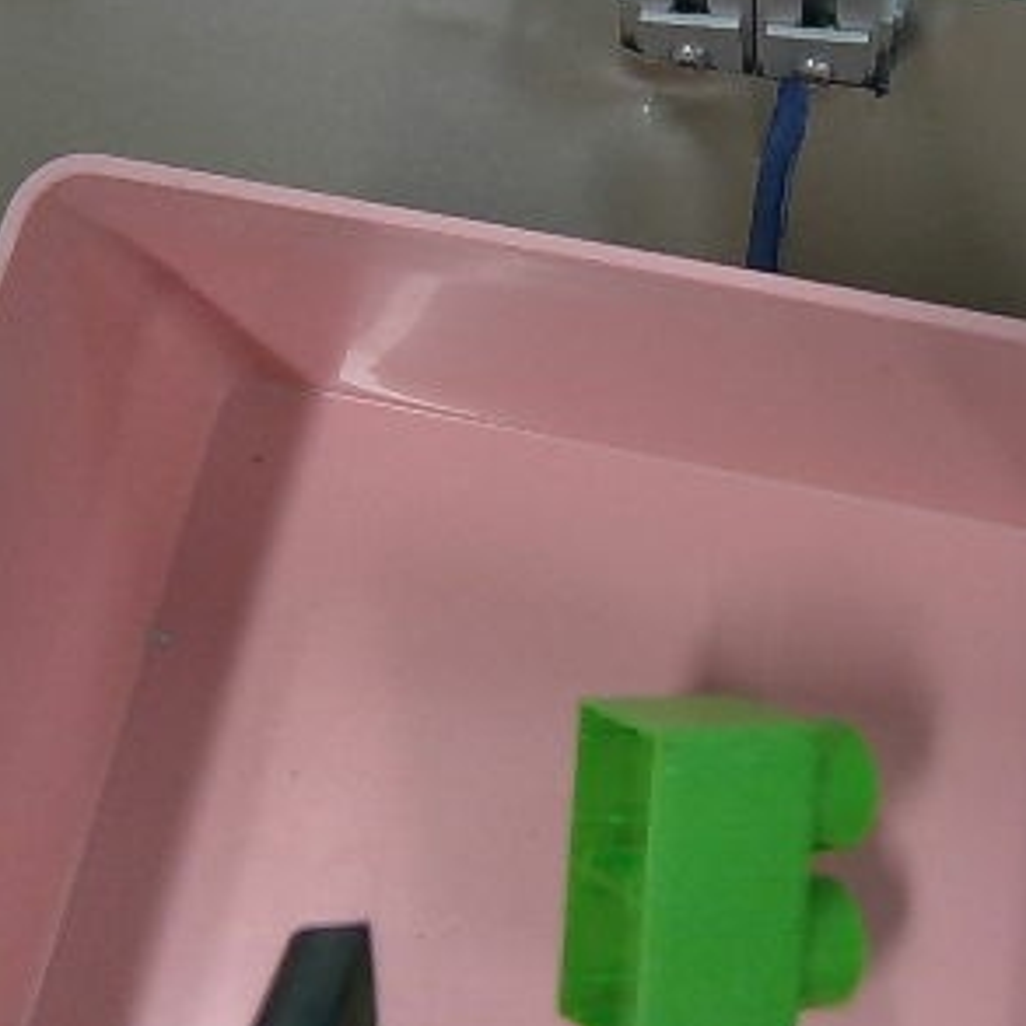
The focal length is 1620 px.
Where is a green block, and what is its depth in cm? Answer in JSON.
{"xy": [705, 933], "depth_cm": 30.3}
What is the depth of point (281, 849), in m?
0.369
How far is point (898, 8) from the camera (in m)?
0.408
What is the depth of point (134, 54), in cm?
43.7
